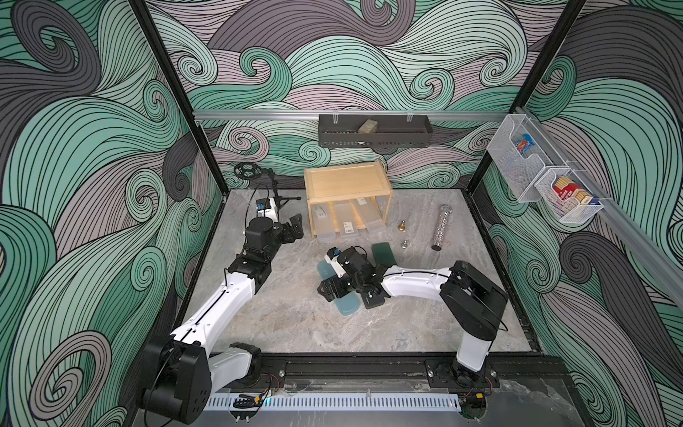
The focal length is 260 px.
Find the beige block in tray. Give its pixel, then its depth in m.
(369, 126), 0.928 m
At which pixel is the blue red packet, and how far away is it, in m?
(524, 144), 0.852 m
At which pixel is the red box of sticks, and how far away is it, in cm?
(565, 188), 67.5 cm
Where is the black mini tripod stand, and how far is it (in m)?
(245, 170), 0.950 m
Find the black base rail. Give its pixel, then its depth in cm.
(515, 371), 76.1 cm
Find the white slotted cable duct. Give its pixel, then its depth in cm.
(449, 402), 70.4 cm
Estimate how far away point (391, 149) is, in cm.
112.0
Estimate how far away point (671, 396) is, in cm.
52.8
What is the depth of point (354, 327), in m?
0.835
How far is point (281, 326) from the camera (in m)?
0.840
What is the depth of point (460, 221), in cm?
112.0
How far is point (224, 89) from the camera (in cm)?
92.4
